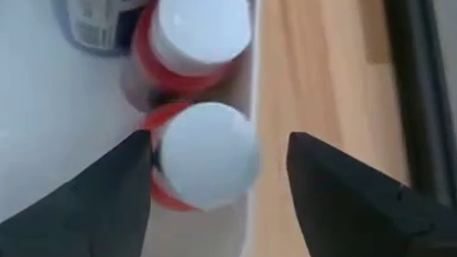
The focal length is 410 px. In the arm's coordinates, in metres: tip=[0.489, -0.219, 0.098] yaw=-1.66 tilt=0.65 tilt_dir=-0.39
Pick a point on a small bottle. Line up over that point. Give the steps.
Small bottle: at (204, 133)
Where the gripper would land: (227, 167)
Error right in the picture ≈ -0.009 m
Error up in the picture ≈ 0.008 m
Picture right, in the arm's axes = (cos(yaw), sin(yaw)) = (cos(-1.66), sin(-1.66)) = (-0.089, -0.996)
Picture up, in the arm's axes = (-sin(yaw), cos(yaw)) = (0.996, -0.089)
Move = error right × picture right + error up × picture up = -0.009 × (-0.089, -0.996) + 0.008 × (0.996, -0.089) = (0.009, 0.008) m
Goal = tip + move = (0.489, -0.219) + (0.009, 0.008) = (0.498, -0.211) m
Distance to move = √(0.009² + 0.008²) = 0.012 m
Lined up to begin with (within 0.02 m)? 0.012 < 0.02, so yes
